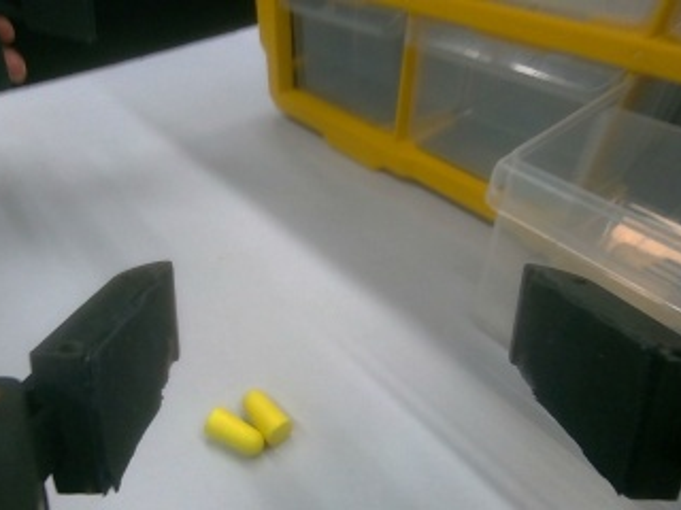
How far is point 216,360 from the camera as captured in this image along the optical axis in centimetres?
21.7

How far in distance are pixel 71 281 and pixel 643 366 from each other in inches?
10.53

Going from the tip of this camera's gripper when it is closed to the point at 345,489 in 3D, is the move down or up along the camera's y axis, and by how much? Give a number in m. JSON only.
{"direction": "down", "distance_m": 0.083}

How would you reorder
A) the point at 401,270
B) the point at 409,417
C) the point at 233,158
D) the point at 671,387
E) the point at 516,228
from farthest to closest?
the point at 233,158, the point at 401,270, the point at 409,417, the point at 516,228, the point at 671,387

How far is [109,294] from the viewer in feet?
0.249

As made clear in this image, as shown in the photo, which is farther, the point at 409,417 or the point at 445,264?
the point at 445,264

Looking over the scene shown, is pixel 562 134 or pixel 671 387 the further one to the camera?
pixel 562 134

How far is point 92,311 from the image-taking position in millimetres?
70

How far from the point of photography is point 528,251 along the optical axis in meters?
0.174

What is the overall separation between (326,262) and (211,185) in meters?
0.112

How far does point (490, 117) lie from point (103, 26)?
0.444 m

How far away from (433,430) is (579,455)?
0.188 ft

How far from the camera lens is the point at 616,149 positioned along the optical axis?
0.651ft

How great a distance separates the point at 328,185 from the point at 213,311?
0.131 metres

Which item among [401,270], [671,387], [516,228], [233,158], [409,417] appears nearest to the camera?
[671,387]

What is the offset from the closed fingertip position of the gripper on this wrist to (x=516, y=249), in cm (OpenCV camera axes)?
(6.6, -0.8, 6.5)

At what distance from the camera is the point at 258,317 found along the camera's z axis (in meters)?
0.237

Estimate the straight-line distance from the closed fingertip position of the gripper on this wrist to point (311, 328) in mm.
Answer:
126

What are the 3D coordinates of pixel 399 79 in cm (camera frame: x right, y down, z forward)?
(3.7, -11.4, 30.3)

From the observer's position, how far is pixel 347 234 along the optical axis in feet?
0.945

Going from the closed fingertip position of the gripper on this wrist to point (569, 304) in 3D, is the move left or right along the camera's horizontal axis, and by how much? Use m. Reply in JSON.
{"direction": "right", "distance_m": 0.040}

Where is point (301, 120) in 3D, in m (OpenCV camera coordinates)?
(-0.033, -0.110, 0.375)

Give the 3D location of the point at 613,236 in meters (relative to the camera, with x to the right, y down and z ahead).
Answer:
(0.075, -0.005, 0.134)

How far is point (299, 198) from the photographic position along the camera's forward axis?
0.314 meters

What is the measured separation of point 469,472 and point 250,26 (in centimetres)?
57.7

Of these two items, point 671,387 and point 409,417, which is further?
point 409,417

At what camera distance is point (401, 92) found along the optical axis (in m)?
0.299
